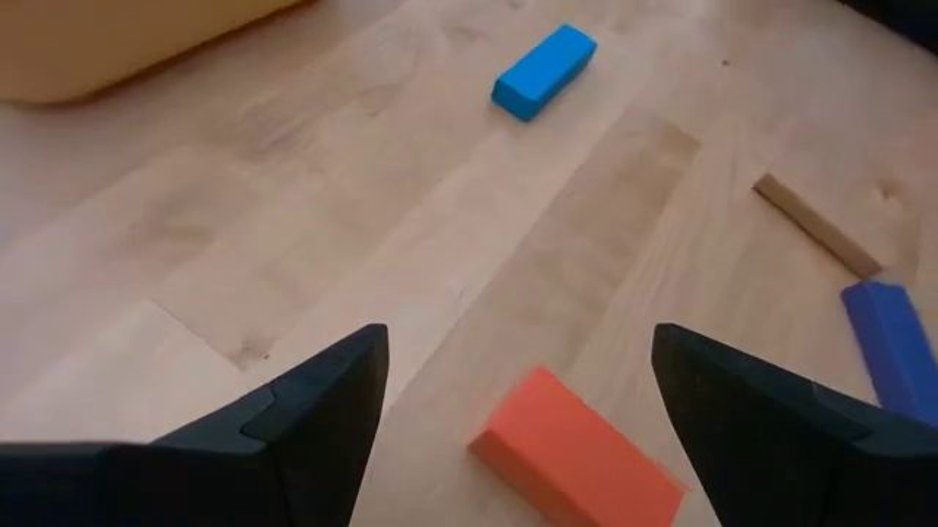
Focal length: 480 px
Q: How far forward is the blue brick at (545,70), measured from the fingertips along where the gripper points? I need it in cm.
A: about 18 cm
Q: How far do I shift left or right to line up with the blue brick at (545,70)? I need it in cm.
A: right 3 cm
Q: How far away from the fingertips is the orange-red block? I need it in cm.
A: about 5 cm
Q: In the gripper's own frame, what's the up/down move from the current aim to the blue brick at (545,70)? I need it in cm.
A: up 7 cm
